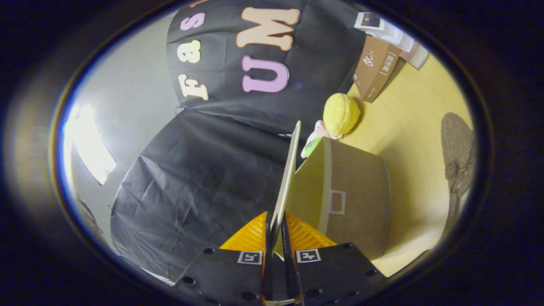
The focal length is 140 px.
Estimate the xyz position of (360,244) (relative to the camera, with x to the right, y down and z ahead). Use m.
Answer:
(0.122, 0.142, 0.133)

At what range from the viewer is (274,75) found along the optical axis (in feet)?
2.25

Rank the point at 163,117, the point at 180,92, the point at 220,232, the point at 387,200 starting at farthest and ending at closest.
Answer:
the point at 163,117 > the point at 180,92 > the point at 220,232 > the point at 387,200

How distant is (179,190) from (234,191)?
1.249 feet

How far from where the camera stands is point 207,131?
1.03m

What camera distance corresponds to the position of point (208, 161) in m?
0.87

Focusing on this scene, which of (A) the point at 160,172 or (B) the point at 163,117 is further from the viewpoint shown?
(B) the point at 163,117

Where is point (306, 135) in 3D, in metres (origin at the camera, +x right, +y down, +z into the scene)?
(0.248, -0.207, 1.080)

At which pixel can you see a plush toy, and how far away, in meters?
(340,114), 0.393 meters

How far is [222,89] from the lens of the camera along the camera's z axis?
874 millimetres

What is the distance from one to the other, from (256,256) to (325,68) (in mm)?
829

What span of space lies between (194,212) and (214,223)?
5.81 inches

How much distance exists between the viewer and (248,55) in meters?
0.57

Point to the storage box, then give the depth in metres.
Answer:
(361,199), 0.174 metres

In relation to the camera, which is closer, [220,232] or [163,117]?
[220,232]

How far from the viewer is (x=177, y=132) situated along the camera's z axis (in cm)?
99.3

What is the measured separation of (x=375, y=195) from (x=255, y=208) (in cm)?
65.8

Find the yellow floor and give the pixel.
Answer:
[408,127]

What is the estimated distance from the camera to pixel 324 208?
0.16m

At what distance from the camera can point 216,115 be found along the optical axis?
3.756 feet
